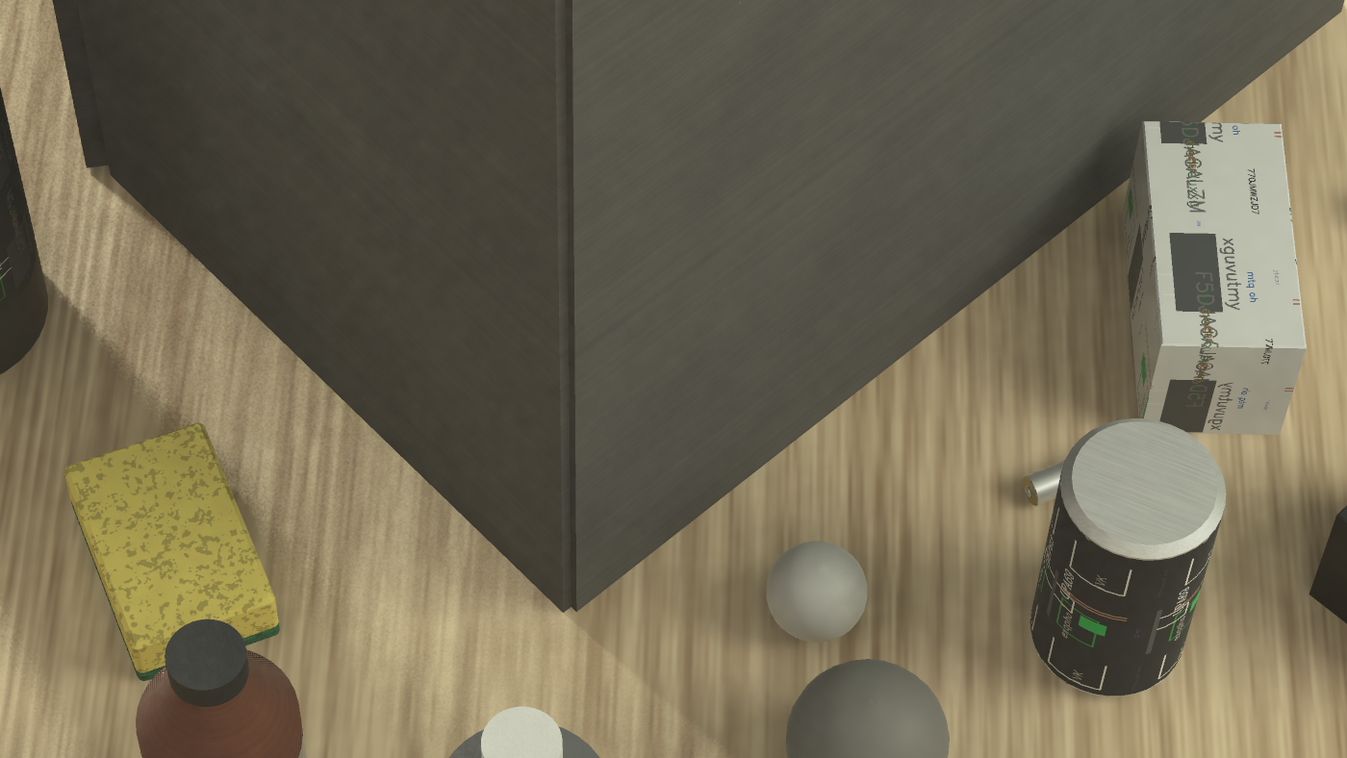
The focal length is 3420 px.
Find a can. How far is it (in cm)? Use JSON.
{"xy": [1126, 556], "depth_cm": 134.8}
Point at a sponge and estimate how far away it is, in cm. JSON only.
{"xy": [169, 543], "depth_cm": 144.4}
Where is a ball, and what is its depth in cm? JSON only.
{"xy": [817, 592], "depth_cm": 142.6}
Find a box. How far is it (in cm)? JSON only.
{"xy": [1212, 277], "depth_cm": 148.2}
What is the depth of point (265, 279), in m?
1.507
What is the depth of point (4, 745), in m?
1.423
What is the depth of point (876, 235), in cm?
143.1
